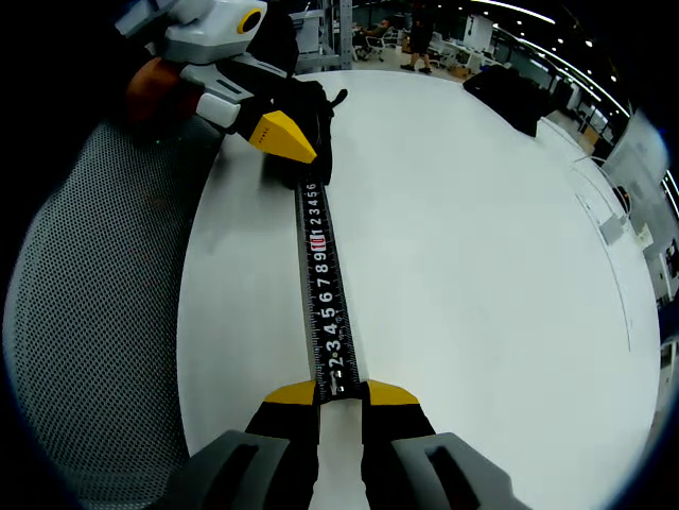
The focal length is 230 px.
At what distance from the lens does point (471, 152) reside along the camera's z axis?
0.223m

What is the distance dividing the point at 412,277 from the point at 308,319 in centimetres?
7.8

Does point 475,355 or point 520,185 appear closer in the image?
point 475,355

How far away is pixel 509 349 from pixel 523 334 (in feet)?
0.069

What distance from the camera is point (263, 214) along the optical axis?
18.1 cm

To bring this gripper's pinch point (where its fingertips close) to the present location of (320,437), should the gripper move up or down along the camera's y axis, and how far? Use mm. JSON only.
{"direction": "down", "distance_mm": 43}

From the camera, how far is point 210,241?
17.1 cm

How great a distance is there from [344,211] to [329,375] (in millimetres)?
125

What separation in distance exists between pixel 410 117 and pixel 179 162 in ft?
1.002

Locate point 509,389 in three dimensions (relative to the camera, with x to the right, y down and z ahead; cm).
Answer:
(12.8, 9.1, 11.7)

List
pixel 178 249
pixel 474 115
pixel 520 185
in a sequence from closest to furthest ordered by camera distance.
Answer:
pixel 178 249
pixel 520 185
pixel 474 115

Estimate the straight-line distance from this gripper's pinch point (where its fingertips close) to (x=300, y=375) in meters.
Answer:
0.030

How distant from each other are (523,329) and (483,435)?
9.0cm

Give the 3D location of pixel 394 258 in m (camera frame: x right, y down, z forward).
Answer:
(0.039, -0.008, 0.162)

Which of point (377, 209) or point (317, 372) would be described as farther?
point (377, 209)

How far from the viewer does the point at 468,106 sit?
0.295 metres

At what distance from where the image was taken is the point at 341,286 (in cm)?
13.5

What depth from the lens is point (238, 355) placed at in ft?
0.436

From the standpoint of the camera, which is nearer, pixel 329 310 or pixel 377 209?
pixel 329 310

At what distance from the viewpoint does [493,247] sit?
0.543 feet

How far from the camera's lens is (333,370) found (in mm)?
109

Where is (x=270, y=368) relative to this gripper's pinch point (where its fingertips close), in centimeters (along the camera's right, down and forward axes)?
(-5.0, 0.2, 0.5)

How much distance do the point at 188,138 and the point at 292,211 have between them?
20.3 cm

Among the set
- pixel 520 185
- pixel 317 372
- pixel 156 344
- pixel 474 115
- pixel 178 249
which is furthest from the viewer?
pixel 474 115

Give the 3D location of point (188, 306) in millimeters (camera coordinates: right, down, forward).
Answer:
(-121, 30, 147)

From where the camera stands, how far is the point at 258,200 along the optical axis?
0.617 feet

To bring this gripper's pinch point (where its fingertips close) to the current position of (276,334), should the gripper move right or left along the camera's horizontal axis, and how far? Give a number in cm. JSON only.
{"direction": "left", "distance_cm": 4.7}
